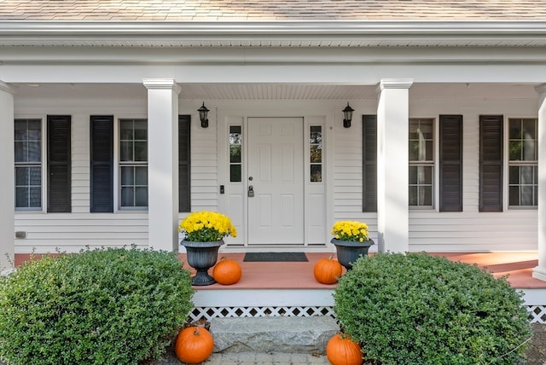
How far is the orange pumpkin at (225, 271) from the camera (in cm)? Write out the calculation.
Edges: (211, 271), (242, 271)
True size ≈ 30.4 cm
Apparent size = 242 − 211 = 31 px
Focal length ≈ 360 px
Depth = focal length × true size / apparent size = 360 × 30.4 / 31 = 353.0 cm
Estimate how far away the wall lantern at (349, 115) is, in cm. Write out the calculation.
Edges: (349, 103), (343, 127)
True size ≈ 34.5 cm
Apparent size = √((349 − 343)² + (127 − 103)²) = 25 px
Depth = focal length × true size / apparent size = 360 × 34.5 / 25 = 496.8 cm
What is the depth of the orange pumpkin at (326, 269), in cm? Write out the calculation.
Edges: (313, 271), (342, 271)
True size ≈ 29.6 cm
Apparent size = 342 − 313 = 29 px
Depth = focal length × true size / apparent size = 360 × 29.6 / 29 = 367.4 cm
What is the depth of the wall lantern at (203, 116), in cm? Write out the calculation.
Edges: (202, 102), (207, 127)
True size ≈ 35.7 cm
Apparent size = √((207 − 202)² + (127 − 102)²) = 25 px
Depth = focal length × true size / apparent size = 360 × 35.7 / 25 = 514.1 cm
